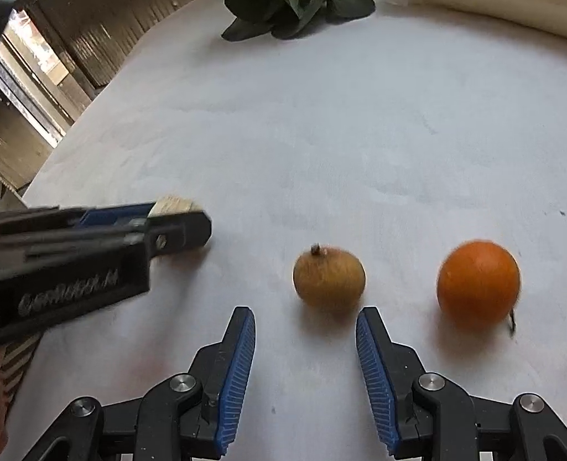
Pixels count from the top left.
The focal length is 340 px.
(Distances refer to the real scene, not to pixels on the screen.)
[request] Work out how far the spot at pixel (270, 223) is from the spot at pixel (555, 276). A rough figure will do.
[reply] around 14 cm
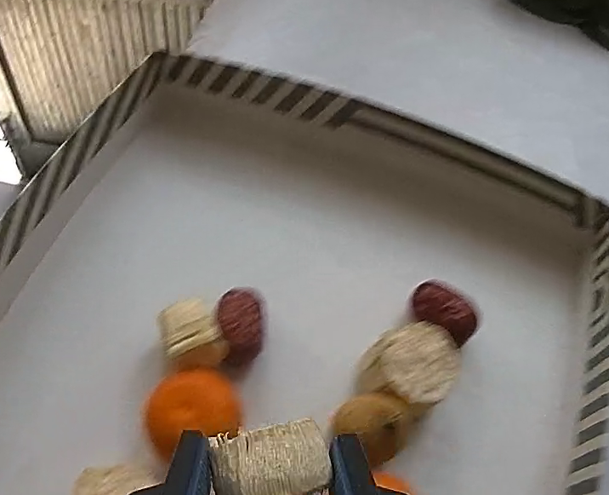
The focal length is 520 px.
[request] Work out how far the spot at pixel (335, 390) is from the spot at pixel (448, 344). A rough figure will do.
[reply] around 4 cm
